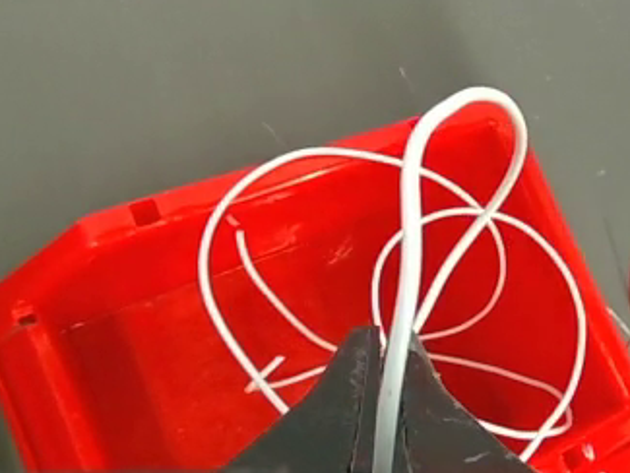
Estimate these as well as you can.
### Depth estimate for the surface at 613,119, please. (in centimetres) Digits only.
35.7

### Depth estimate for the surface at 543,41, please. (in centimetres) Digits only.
36.1

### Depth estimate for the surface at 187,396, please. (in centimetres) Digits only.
27.2

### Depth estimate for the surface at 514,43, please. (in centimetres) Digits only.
35.6

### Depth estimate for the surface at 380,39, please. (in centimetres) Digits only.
33.9

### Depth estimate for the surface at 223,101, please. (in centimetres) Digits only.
31.2

